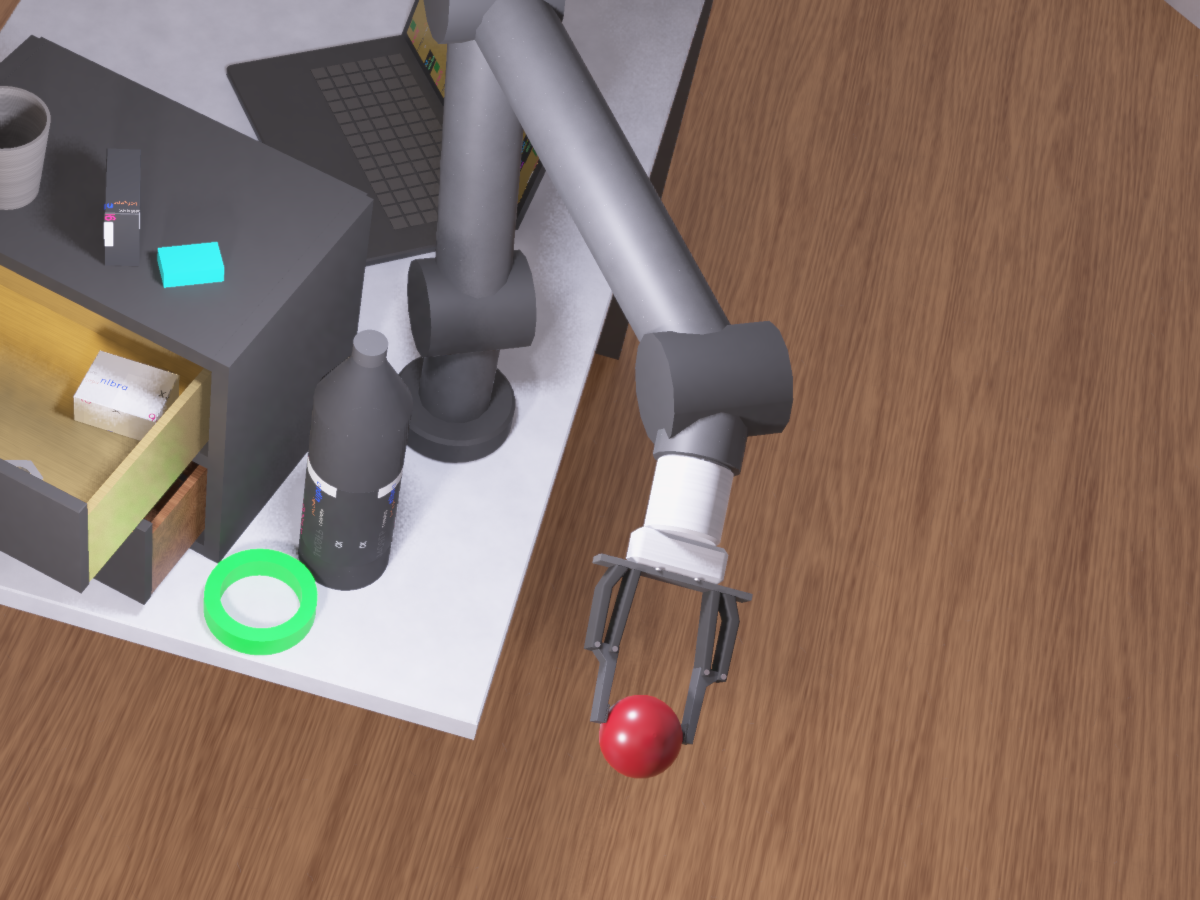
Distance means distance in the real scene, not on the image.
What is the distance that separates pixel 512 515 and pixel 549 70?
20.12 inches

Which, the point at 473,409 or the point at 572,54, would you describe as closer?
the point at 572,54

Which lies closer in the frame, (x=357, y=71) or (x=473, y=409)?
(x=473, y=409)

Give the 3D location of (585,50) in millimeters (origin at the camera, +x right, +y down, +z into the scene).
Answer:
(-17, -480, 2656)

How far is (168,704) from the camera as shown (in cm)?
284.2

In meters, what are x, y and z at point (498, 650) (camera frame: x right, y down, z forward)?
(-0.096, 0.190, 2.100)

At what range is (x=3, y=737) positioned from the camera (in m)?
2.774

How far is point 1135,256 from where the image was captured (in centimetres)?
367.3

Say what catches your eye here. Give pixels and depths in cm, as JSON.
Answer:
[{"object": "bottle", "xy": [354, 467], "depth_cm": 196.5}, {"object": "block", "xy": [190, 264], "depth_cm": 192.9}]

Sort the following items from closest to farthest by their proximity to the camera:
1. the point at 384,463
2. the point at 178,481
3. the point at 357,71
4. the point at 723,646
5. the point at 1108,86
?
the point at 723,646, the point at 384,463, the point at 178,481, the point at 357,71, the point at 1108,86

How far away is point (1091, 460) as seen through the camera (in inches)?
132.73

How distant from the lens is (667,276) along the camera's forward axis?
1.819 m

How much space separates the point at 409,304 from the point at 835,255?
4.988 ft

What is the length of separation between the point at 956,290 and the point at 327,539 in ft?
5.724

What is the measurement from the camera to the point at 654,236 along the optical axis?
183.1 centimetres

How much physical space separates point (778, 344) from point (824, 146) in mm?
1969

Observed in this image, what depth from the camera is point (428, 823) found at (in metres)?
2.797

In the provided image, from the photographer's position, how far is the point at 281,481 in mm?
2173
